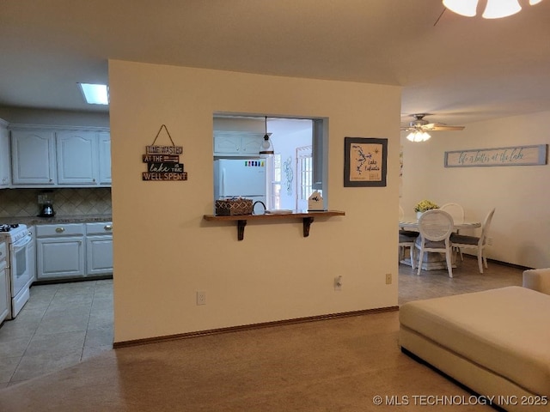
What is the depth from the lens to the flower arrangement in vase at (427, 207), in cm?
599.2
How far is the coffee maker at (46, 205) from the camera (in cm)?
558.2
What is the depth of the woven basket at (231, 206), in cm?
339.3
